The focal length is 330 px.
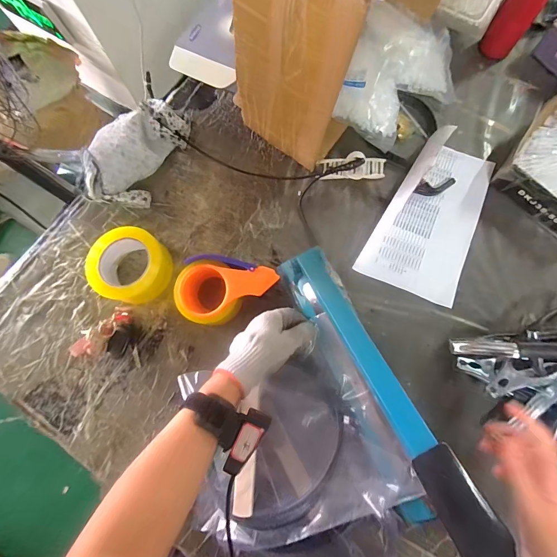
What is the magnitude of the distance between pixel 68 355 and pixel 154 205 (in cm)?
28.7

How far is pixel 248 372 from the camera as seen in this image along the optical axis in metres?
0.411

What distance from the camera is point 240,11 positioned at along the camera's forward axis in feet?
1.255

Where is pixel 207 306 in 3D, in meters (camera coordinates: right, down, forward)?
(-0.116, 0.044, 0.557)

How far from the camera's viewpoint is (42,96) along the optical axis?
1.146 metres

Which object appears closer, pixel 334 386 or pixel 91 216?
pixel 334 386

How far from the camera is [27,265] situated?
589mm

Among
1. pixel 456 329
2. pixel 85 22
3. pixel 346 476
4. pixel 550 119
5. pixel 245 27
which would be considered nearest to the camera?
pixel 245 27

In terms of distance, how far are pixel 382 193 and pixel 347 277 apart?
178 mm

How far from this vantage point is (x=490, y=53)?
0.647 metres

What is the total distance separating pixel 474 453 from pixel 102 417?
21.93 inches

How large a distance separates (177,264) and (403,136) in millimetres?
483

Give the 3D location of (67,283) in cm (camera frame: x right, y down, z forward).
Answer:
(-36.2, 0.6, 58.1)

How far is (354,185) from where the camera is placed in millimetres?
600

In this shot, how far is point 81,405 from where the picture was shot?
0.541 meters

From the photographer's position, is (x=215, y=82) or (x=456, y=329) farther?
(x=215, y=82)

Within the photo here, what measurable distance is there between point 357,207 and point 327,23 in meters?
0.309

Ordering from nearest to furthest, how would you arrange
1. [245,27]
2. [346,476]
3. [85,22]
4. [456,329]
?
[245,27] → [346,476] → [456,329] → [85,22]

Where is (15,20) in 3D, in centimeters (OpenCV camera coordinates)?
(-109.9, -108.6, 136.1)

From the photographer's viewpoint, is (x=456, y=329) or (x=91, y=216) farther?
(x=91, y=216)

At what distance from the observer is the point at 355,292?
0.568m

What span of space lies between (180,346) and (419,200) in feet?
1.608

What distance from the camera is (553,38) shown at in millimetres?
599
